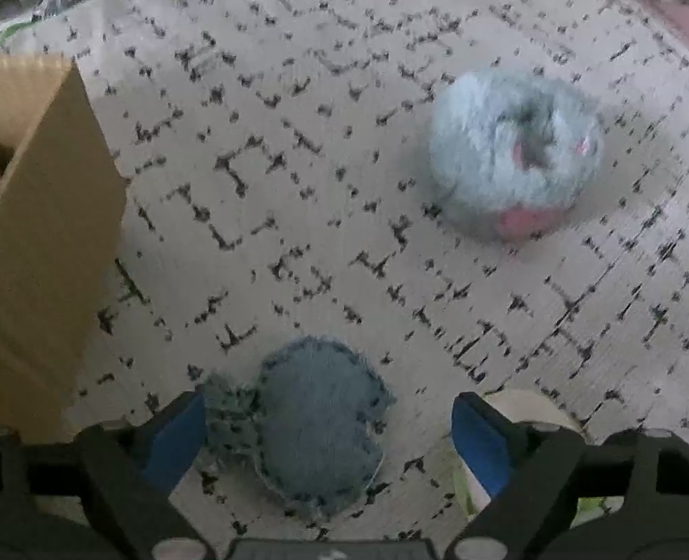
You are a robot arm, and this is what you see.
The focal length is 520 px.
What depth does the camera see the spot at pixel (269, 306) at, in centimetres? ~20 cm
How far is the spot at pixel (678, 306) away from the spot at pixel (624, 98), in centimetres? ~16 cm
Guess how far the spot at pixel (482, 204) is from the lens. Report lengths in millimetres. ~199 mm
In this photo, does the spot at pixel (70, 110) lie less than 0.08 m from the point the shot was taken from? No
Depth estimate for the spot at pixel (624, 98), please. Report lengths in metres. ~0.30 m
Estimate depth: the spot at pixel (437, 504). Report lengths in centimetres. ~17 cm
